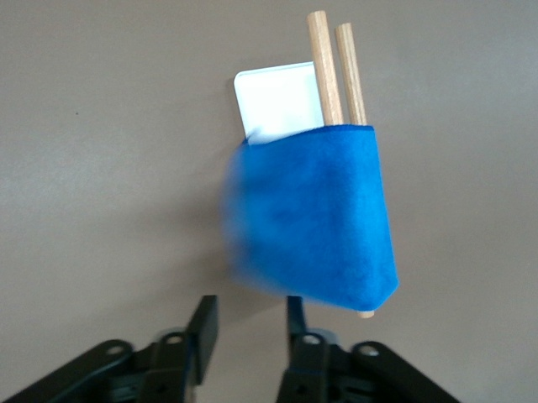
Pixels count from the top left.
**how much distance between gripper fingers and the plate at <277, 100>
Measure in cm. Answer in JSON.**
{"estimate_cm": 26.9}

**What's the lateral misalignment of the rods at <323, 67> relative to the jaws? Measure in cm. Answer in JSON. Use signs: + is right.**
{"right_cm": 4.8}

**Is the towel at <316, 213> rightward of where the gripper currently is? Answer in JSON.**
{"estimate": true}

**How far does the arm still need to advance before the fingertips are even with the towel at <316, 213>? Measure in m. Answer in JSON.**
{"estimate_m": 0.098}

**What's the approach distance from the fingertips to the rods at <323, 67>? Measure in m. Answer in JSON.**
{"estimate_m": 0.090}

